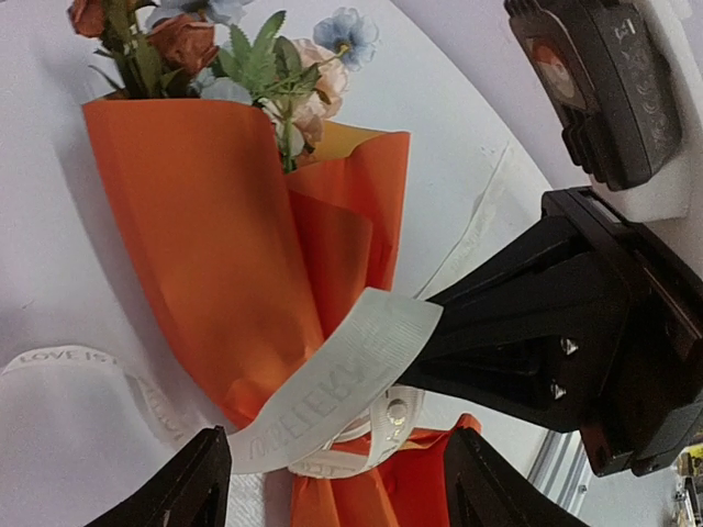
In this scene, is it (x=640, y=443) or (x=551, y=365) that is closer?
(x=640, y=443)

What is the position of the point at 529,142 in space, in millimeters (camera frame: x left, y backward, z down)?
(-345, -608, -211)

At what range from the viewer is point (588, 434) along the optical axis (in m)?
0.10

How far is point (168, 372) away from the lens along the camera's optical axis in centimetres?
19.4

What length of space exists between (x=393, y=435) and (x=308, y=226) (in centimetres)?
9.9

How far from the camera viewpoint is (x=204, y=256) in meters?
0.15

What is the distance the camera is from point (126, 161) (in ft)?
0.48

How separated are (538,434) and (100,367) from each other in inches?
15.36

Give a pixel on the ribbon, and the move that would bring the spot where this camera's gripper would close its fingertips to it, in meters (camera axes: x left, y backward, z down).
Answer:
(330, 395), offset (0.004, -0.017, -0.009)

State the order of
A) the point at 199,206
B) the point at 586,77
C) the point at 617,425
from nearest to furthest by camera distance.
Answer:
the point at 586,77 < the point at 617,425 < the point at 199,206

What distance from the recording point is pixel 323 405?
0.364 ft

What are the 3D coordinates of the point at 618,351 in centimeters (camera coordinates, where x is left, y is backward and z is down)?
(-7.8, -8.3, 2.7)

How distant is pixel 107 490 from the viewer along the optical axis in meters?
0.15

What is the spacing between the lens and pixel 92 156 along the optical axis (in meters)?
0.22

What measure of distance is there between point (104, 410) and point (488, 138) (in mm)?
576

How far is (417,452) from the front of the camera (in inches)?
7.94

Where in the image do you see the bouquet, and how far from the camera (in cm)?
[209,253], 15.2 cm

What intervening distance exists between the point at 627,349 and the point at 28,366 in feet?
0.87

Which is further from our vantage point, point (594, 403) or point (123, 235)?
point (123, 235)
